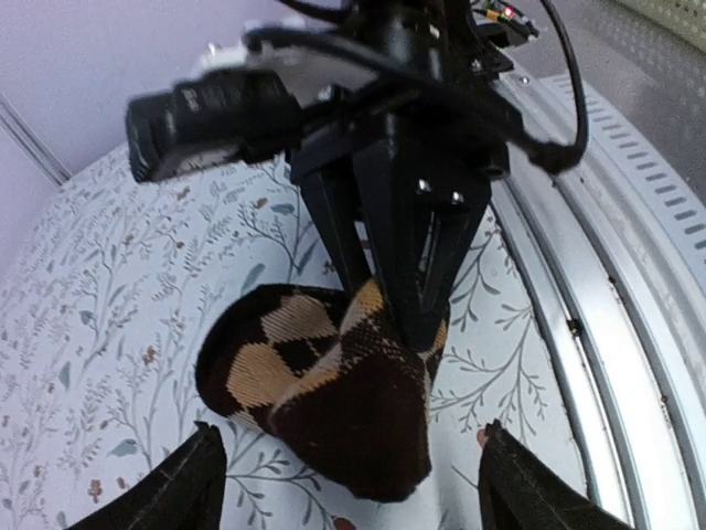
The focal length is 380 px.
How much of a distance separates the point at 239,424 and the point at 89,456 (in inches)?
5.26

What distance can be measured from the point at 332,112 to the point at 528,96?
19.8cm

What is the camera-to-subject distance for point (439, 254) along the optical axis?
0.501ft

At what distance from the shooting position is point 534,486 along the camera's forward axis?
0.199 ft

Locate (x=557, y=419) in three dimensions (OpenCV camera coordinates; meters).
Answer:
(0.086, 0.066, 0.130)

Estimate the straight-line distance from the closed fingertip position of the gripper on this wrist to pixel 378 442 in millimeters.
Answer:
11

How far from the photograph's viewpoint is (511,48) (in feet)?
1.02

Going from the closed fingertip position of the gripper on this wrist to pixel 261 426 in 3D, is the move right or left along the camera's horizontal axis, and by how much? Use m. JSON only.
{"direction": "left", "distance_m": 0.040}

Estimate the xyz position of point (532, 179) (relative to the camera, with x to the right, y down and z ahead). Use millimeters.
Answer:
(112, -50, 210)

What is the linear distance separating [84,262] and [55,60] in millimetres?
448

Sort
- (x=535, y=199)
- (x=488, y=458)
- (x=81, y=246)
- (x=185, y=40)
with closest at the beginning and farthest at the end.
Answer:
(x=488, y=458) → (x=535, y=199) → (x=81, y=246) → (x=185, y=40)

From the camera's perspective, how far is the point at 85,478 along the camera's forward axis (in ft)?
0.60

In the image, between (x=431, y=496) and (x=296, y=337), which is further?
(x=296, y=337)

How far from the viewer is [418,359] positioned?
0.447 feet

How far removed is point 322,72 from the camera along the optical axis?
0.406 feet

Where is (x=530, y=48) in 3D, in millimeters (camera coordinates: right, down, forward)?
(178, -209, 303)

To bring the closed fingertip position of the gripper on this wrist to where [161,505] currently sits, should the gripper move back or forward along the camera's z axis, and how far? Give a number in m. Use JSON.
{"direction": "back", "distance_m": 0.037}

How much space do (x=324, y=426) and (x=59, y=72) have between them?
764 mm

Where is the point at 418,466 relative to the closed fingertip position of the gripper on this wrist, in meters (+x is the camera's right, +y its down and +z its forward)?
(0.020, 0.009, 0.005)

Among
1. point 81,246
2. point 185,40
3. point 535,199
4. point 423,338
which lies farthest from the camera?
point 185,40

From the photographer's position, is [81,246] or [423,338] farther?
[81,246]

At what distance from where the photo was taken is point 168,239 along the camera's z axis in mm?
308

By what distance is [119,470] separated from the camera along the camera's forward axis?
181 millimetres

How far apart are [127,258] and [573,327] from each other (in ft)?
1.17

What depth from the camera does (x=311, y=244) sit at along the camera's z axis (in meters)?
0.24

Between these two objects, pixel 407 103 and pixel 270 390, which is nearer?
pixel 407 103

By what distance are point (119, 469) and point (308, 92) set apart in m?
0.24
